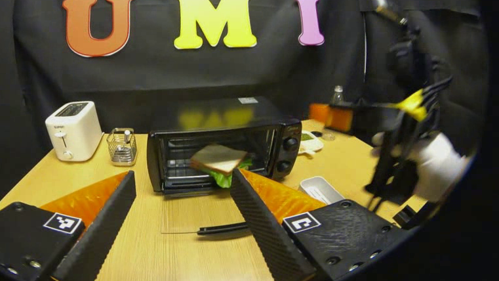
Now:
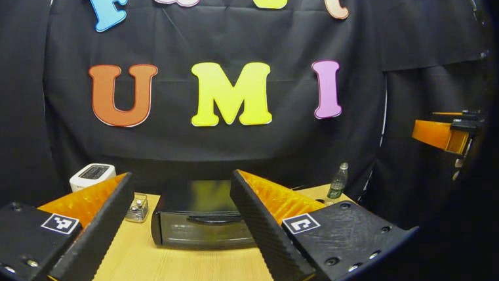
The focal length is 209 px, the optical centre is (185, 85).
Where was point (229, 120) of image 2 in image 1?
[213, 42]
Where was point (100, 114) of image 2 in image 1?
[75, 46]
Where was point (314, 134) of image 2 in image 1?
[299, 63]
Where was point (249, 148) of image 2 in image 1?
[235, 72]
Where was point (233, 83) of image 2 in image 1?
[215, 5]
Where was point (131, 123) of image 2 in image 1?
[109, 51]
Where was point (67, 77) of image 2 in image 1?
[39, 14]
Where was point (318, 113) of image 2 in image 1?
[302, 40]
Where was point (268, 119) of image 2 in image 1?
[253, 42]
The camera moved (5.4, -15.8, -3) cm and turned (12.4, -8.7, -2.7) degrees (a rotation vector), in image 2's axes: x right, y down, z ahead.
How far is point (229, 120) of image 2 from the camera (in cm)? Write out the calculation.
In image 1: (213, 42)
Lens distortion: too large to triangulate
Estimated depth ≈ 79.4 cm
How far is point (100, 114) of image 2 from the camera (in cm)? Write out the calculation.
In image 1: (75, 46)
Lens distortion: too large to triangulate
Estimated depth ≈ 81.8 cm
